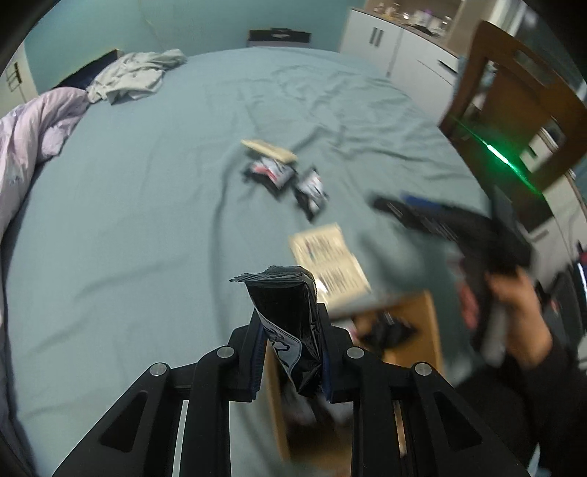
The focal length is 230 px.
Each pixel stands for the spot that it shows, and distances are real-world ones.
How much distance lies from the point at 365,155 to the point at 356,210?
132 mm

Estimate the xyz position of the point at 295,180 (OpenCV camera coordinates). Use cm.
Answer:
(0.5, -10.0, 31.6)

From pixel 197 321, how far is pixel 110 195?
0.828ft

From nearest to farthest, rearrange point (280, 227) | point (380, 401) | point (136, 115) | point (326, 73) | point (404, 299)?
1. point (380, 401)
2. point (404, 299)
3. point (280, 227)
4. point (136, 115)
5. point (326, 73)

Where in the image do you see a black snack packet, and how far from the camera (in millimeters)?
(289, 319), 83 millimeters

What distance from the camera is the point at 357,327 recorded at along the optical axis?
0.250 metres

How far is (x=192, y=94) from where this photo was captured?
40.1 cm

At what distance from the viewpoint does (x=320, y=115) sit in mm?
399

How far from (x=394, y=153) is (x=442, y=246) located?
0.201m

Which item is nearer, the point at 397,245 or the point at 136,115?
the point at 397,245

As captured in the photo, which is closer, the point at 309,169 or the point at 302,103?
the point at 309,169

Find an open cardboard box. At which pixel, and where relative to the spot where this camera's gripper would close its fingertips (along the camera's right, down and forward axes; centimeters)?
[421, 330], offset (13.9, 5.1, 7.3)

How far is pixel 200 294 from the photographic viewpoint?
0.236 m

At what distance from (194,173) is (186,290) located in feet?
0.573

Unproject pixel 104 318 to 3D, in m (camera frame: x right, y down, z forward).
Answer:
(-0.233, 0.085, 0.201)

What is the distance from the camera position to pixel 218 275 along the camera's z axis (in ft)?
0.820

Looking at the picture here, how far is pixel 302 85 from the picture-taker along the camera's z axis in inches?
18.15

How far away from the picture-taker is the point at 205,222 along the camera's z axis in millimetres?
272

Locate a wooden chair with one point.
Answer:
(514, 109)

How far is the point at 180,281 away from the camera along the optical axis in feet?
0.783
